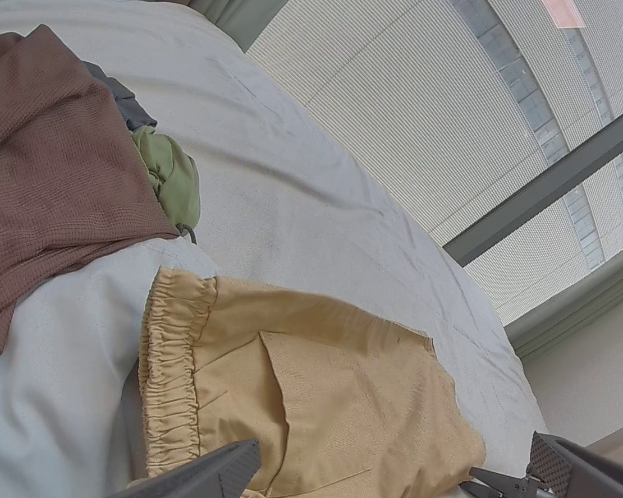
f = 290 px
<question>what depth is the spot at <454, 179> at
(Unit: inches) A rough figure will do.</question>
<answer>About 50 in.</answer>
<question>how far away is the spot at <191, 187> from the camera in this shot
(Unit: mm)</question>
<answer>About 287 mm.</answer>
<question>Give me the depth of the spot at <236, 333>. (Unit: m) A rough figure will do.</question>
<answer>About 0.18 m.</answer>
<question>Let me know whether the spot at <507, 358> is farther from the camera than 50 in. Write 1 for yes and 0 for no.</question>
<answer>0</answer>
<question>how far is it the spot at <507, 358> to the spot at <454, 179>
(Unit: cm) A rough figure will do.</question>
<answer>About 85 cm.</answer>
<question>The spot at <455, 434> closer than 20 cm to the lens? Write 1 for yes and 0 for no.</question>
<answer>0</answer>
